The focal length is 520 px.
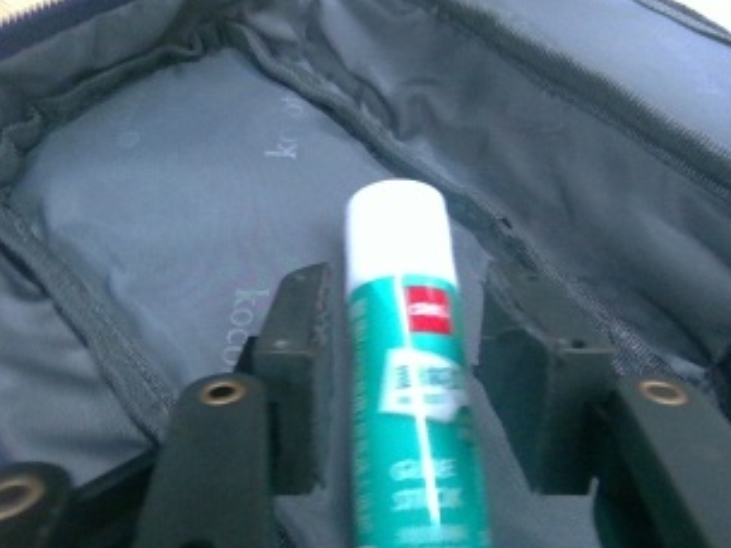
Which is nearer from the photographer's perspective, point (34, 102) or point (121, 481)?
point (121, 481)

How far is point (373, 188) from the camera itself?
11.4 cm

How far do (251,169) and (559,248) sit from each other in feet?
0.291

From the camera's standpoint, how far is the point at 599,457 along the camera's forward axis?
0.071 m

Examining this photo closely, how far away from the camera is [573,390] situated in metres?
0.071

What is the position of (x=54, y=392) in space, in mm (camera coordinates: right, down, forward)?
(-66, 25, 110)

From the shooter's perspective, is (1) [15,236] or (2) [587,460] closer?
(2) [587,460]

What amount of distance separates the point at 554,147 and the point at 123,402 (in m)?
0.120

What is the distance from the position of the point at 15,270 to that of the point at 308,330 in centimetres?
9.5

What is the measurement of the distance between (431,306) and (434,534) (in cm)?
3.7

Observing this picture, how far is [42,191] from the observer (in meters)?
0.143

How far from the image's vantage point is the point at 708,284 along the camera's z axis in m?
0.116

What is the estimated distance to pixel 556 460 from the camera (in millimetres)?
74

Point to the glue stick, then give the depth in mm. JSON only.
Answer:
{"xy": [402, 349], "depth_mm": 89}

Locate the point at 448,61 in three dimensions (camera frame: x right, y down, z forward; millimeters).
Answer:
(23, -59, 145)

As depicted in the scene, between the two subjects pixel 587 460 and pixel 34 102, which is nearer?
pixel 587 460

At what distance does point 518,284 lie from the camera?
0.296 ft

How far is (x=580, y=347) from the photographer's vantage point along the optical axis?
7.2cm
